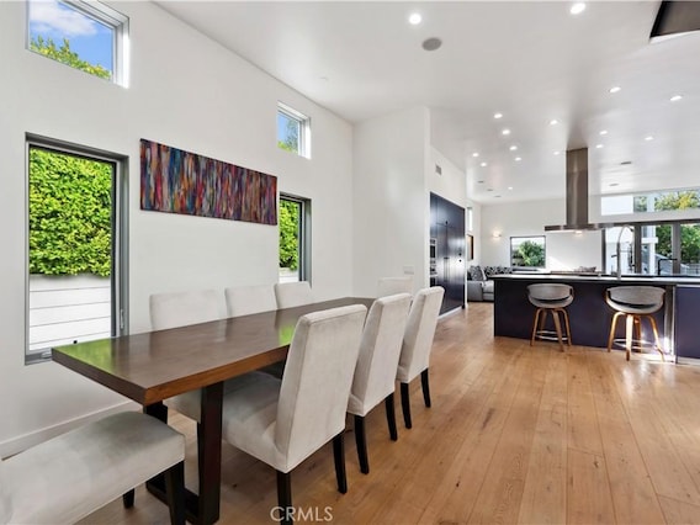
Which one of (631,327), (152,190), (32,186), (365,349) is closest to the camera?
(365,349)

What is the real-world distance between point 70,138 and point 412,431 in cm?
318

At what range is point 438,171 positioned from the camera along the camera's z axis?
631cm

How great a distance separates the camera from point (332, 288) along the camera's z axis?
501cm

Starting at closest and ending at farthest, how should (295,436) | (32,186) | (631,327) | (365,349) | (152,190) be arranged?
(295,436) → (365,349) → (32,186) → (152,190) → (631,327)

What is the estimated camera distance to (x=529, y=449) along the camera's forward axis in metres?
2.00

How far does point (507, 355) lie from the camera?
3.93 meters

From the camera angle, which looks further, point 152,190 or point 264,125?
point 264,125

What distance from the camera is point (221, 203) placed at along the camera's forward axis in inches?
136

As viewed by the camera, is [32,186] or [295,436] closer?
[295,436]

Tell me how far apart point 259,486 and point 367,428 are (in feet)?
2.71

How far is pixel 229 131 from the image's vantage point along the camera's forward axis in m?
3.55

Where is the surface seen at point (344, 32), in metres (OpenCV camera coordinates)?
(-0.05, -2.18, 3.15)

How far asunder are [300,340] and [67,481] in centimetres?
85

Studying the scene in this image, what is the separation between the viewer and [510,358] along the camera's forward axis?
384 centimetres

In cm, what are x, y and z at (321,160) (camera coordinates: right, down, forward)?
(-41, -147, 482)

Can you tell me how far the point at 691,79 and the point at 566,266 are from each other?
7923 millimetres

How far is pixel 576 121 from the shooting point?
4.88 metres

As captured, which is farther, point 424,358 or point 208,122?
point 208,122

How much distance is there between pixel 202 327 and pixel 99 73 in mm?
2220

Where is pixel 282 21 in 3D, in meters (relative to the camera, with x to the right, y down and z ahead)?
(-0.61, -2.20, 3.07)

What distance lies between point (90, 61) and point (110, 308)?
194 centimetres

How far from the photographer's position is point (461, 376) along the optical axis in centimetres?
329
